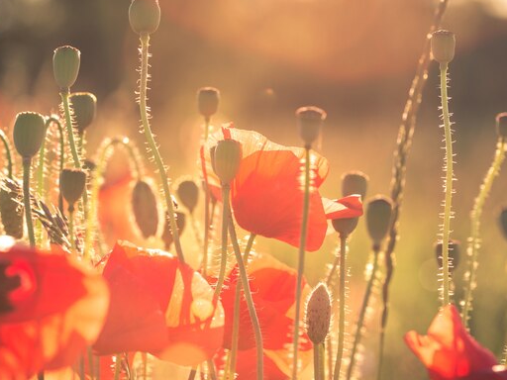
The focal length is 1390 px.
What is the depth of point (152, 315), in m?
0.411
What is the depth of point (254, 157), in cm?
49.1
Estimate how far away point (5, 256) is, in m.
0.353
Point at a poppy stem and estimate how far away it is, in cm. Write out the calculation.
Position in the image: (152, 142)
Endpoints: (142, 35), (181, 262)
Apparent span = sqrt((181 - 142)^2 + (262 - 35)^2) = 230 px
Physical span ≈ 7.9 cm
Depth = focal length * physical span / apparent span = 1390 * 7.9 / 230 = 47.7 cm
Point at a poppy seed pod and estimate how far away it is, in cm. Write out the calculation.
Position in the image: (318, 314)
Endpoints: (315, 344), (322, 282)
Apparent span = sqrt((322 - 315)^2 + (344 - 282)^2) = 62 px
Physical span ≈ 2.1 cm
Depth = focal length * physical span / apparent span = 1390 * 2.1 / 62 = 47.1 cm
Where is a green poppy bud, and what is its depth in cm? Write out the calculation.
Position in the image: (29, 134)
Endpoints: (25, 158), (31, 112)
Apparent span = sqrt((31 - 25)^2 + (158 - 112)^2) = 46 px
Physical span ≈ 1.6 cm
Depth = focal length * physical span / apparent span = 1390 * 1.6 / 46 = 48.3 cm
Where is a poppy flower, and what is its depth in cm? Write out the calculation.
Position in the image: (158, 308)
Endpoints: (102, 261), (214, 352)
Apparent span = sqrt((214 - 102)^2 + (352 - 261)^2) = 144 px
Physical span ≈ 4.5 cm
Depth = focal length * physical span / apparent span = 1390 * 4.5 / 144 = 43.4 cm
